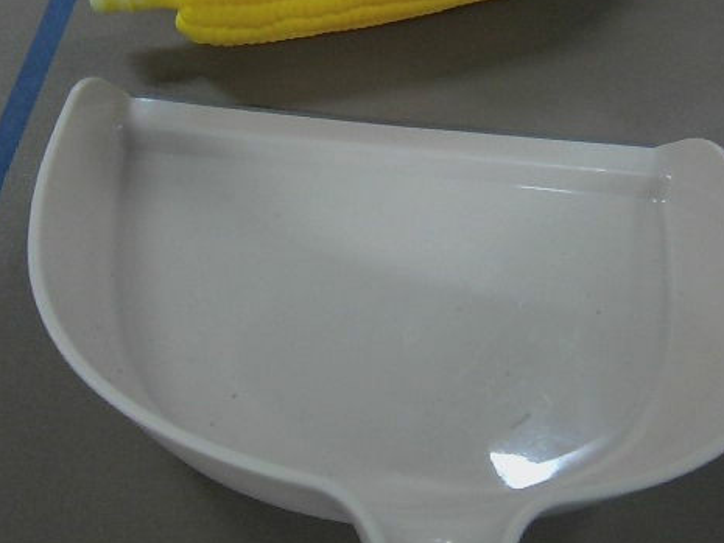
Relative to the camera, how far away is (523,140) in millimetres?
280

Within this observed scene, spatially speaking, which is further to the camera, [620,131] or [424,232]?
[620,131]

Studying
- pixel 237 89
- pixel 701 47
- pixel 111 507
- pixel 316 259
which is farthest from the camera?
pixel 701 47

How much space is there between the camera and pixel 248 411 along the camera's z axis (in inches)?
9.38

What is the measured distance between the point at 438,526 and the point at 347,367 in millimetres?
97

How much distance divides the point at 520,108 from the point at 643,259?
0.081m

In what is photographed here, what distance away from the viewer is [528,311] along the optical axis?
0.843ft

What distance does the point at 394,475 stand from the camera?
0.232 m

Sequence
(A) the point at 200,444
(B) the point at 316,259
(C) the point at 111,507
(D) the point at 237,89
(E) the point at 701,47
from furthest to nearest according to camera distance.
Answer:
(E) the point at 701,47 → (D) the point at 237,89 → (B) the point at 316,259 → (C) the point at 111,507 → (A) the point at 200,444

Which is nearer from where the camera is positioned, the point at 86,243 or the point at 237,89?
the point at 86,243

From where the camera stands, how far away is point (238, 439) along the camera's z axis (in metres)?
0.233

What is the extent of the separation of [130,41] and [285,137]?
0.273 feet

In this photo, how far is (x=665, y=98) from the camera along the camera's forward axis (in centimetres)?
30.9

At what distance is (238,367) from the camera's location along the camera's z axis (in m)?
0.244

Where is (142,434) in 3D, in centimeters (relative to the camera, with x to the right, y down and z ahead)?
(-7.3, 5.4, 24.3)

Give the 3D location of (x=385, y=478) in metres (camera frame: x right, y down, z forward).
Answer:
(0.007, 0.066, 0.231)

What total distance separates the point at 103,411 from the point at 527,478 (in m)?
0.142

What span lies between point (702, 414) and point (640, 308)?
52mm

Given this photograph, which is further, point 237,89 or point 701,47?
point 701,47

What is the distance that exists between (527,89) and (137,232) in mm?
168

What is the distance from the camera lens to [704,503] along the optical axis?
0.248 metres

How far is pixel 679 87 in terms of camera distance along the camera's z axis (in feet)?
1.021

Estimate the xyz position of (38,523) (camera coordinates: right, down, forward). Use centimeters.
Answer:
(-10.2, 7.9, 23.1)
